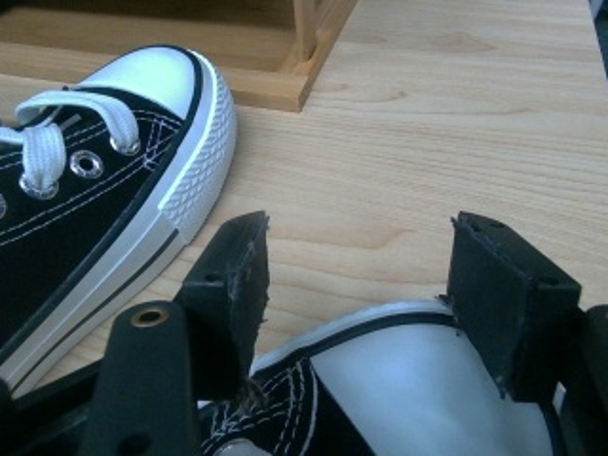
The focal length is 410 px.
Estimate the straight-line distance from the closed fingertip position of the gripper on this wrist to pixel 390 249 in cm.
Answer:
5.7

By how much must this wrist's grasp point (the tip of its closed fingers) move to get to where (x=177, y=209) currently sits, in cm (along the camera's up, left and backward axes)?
(1.3, 6.0, -4.3)

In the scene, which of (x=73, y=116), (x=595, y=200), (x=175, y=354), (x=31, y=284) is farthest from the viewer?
(x=595, y=200)

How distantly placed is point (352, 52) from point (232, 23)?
8.9 centimetres

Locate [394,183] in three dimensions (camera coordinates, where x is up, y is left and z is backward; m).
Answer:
(0.020, -0.041, -0.187)

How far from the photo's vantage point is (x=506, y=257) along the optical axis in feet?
0.251

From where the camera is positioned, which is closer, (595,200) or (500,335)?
(500,335)

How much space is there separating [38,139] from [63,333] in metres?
0.061

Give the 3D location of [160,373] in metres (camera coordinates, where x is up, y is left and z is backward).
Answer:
(-0.020, 0.019, -0.056)

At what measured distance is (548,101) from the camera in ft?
0.711

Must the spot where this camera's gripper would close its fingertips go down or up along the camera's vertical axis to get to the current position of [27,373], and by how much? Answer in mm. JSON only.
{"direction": "down", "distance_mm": 38}

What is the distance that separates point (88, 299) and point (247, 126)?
121 mm

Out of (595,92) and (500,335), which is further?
(595,92)

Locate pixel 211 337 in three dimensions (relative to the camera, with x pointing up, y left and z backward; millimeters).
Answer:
(-20, 16, -75)

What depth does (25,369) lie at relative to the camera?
0.412ft

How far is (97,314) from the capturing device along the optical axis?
144 millimetres

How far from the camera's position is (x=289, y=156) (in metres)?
0.203

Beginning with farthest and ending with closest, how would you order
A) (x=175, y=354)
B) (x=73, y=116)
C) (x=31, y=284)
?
(x=73, y=116) > (x=31, y=284) > (x=175, y=354)

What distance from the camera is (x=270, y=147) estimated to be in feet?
0.684

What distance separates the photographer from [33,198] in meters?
0.121

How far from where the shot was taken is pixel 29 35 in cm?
29.8

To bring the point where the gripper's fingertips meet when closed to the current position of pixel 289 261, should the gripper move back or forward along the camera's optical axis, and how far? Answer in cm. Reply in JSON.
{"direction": "forward", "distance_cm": 5.3}

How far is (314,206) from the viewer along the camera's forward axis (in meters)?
0.182

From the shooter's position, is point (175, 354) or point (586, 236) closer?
point (175, 354)

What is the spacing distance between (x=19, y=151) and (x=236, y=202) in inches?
3.27

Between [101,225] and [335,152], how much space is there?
11.1 centimetres

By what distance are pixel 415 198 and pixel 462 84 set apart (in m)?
0.095
